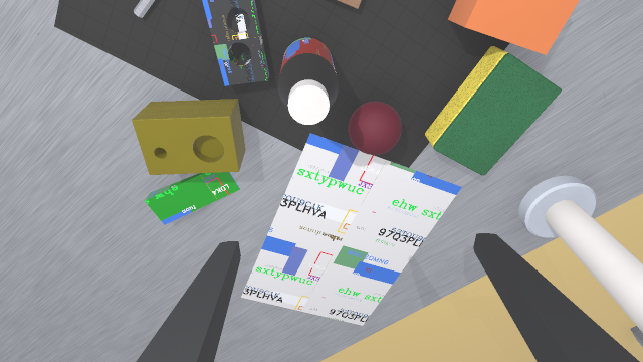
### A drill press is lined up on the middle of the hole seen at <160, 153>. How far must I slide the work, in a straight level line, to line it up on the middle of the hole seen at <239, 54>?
12.4 cm.

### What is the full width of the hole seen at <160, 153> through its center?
1.3 cm.

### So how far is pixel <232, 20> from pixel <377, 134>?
17.6 cm.

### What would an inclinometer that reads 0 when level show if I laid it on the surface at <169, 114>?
89°.

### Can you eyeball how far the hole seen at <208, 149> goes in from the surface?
1.1 cm.

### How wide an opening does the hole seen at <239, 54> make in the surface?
2.2 cm.

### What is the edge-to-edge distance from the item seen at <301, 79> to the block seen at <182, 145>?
6.1 cm.

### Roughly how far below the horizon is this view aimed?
58°.

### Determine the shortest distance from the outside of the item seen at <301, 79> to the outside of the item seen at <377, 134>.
4.3 cm.

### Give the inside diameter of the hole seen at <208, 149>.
3.1 cm.

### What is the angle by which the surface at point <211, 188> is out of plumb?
80°.

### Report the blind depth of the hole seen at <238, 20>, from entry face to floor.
0.9 cm.

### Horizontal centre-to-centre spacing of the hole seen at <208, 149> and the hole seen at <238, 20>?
12.2 cm.

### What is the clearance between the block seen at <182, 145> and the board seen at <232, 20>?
2.0 cm.

